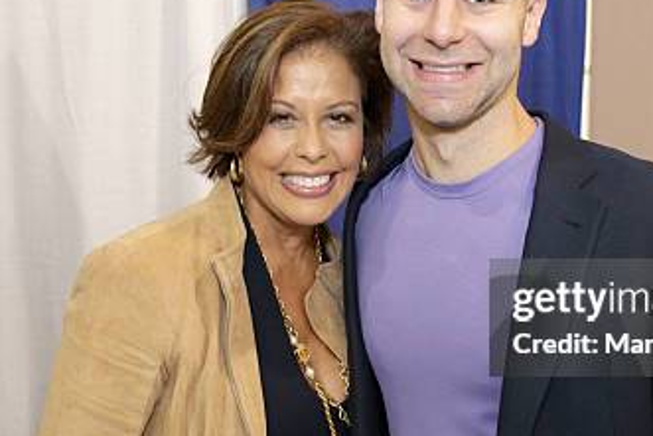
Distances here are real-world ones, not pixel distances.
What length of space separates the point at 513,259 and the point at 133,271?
565mm

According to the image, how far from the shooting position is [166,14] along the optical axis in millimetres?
2796

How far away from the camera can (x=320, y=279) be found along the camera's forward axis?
1860 millimetres

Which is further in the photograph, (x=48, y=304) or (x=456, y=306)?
(x=48, y=304)

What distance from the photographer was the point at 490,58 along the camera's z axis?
1582 mm

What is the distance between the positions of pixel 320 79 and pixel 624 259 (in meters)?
0.57

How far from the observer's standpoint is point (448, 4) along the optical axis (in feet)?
5.15

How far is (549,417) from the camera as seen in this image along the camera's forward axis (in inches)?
58.8

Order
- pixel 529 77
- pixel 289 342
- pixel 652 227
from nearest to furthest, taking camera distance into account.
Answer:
pixel 652 227, pixel 289 342, pixel 529 77

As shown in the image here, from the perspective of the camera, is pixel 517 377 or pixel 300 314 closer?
pixel 517 377

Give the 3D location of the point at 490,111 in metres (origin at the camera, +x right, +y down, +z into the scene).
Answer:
(0.25, -0.16, 1.63)

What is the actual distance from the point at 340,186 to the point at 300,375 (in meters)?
0.32

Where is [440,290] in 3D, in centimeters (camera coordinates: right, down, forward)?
(17, 11, 163)

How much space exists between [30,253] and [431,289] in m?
1.52

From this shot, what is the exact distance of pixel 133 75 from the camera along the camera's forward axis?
2809mm

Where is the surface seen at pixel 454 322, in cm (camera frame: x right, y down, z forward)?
(19, 15, 160)

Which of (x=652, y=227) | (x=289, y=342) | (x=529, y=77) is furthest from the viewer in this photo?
(x=529, y=77)

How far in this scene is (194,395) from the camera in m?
1.64

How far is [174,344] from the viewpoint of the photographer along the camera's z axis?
1.62 metres

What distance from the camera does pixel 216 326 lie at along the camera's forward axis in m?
1.66

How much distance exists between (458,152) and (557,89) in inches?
46.9

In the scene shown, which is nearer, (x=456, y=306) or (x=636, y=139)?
(x=456, y=306)

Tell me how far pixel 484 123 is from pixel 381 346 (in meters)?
0.38
